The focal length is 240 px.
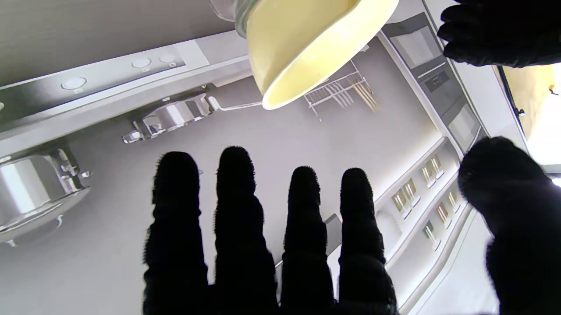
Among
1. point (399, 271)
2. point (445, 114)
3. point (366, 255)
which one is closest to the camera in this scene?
point (366, 255)

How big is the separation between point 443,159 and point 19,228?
93.2 centimetres

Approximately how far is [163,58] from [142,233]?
303 millimetres

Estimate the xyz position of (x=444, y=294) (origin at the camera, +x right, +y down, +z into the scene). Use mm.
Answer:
(413, 365, 620)

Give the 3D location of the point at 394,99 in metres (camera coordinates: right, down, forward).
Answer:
(0.305, -0.158, 0.674)

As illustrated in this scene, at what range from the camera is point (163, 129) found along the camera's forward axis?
401 mm

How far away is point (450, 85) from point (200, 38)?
2.836 feet

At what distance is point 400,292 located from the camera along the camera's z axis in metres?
0.551

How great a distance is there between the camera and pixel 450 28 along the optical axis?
0.721 feet

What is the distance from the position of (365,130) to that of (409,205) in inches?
8.84

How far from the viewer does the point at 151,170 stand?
383 millimetres

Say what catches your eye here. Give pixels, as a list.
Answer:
- funnel (307, 44)

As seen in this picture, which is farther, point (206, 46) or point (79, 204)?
point (206, 46)

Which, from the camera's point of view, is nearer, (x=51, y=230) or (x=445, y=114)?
(x=51, y=230)

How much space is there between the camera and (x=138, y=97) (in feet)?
1.306

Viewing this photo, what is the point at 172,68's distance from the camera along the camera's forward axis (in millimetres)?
432

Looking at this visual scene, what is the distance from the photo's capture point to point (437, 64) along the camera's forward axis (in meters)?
0.860

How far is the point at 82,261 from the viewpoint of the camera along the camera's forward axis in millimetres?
325
